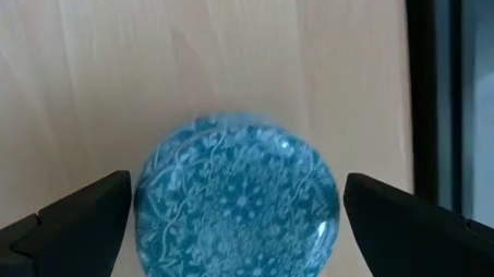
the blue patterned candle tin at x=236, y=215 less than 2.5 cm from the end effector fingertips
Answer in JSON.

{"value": true}

